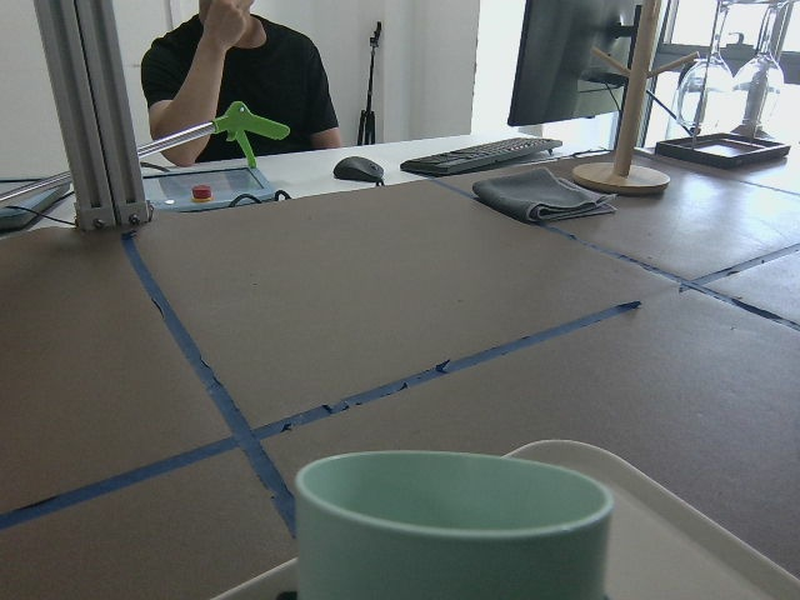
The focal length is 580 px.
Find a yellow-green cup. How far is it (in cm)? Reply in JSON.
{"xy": [398, 528], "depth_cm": 10.9}
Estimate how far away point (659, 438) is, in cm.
31.6
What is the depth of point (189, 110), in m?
1.254
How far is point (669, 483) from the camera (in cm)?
28.6
